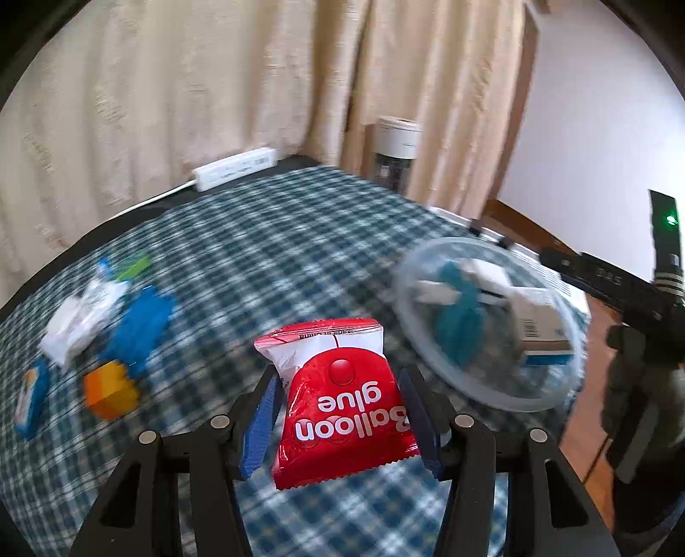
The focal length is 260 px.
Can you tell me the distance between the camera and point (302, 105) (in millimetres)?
471

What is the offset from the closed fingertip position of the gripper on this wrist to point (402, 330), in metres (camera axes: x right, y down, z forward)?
(0.054, -0.008, 0.110)

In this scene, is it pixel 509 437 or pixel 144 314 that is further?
pixel 144 314

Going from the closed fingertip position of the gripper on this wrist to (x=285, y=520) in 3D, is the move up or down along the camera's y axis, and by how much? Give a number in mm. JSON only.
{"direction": "down", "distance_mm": 107}

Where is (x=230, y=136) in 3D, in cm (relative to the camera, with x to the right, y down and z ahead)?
(-23.3, -33.6, 42.7)

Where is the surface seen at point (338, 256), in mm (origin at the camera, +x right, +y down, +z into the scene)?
(-7, -53, 307)

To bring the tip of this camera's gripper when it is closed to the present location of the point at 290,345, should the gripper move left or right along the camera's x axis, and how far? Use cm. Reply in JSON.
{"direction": "left", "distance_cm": 2.4}

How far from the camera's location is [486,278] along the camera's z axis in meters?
0.256

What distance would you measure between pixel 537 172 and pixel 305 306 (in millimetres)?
2575

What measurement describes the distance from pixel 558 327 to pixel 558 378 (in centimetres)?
5.5

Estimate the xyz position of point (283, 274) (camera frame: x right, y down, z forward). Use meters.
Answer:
(-0.065, -0.029, 0.278)

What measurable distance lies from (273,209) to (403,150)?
0.403m

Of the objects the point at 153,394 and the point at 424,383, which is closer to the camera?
the point at 424,383

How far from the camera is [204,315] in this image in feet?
0.762

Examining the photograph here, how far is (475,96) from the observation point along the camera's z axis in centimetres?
70.6

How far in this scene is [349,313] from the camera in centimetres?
25.0

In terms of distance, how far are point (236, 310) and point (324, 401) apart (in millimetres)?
173

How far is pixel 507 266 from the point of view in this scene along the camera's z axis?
0.306 meters

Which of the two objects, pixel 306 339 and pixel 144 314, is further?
pixel 144 314

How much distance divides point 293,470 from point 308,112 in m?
0.643

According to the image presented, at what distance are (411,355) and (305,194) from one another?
33.0 centimetres

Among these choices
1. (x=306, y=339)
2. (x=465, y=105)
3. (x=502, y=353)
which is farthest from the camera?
(x=465, y=105)

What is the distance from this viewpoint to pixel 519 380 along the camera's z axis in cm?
20.7

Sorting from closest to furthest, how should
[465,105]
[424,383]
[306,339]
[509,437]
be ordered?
[509,437] → [424,383] → [306,339] → [465,105]

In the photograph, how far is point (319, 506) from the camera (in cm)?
13.4

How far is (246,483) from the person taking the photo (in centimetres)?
13.9

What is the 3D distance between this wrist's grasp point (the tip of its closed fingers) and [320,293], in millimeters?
142
